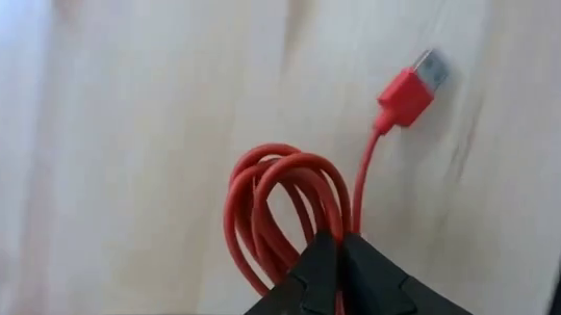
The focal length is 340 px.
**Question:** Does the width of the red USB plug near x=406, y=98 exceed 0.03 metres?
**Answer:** Nope.

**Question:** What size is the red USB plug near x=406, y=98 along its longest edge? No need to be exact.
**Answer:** The estimated length of the red USB plug near x=406, y=98 is 0.04 metres.

